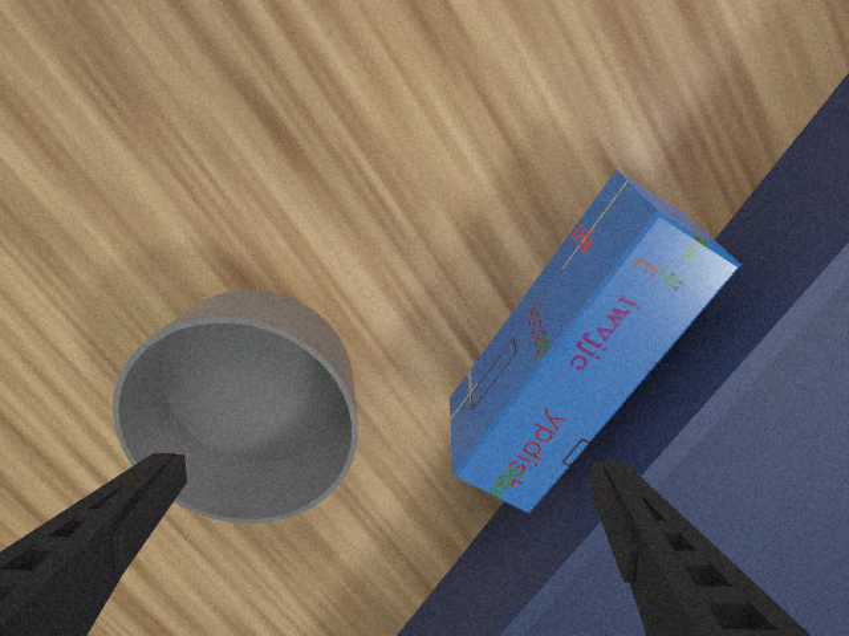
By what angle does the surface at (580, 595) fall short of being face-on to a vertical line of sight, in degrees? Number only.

0

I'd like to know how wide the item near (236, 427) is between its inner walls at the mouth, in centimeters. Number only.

5.3

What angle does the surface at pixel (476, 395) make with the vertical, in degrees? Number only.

0

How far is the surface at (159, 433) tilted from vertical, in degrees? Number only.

9

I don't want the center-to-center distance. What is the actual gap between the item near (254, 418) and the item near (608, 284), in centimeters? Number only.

2.2

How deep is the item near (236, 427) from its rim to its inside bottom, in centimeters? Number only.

1.9

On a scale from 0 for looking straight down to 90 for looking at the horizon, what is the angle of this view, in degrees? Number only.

25

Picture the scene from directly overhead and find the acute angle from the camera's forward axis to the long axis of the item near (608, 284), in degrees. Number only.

30

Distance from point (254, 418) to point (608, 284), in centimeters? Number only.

9.8

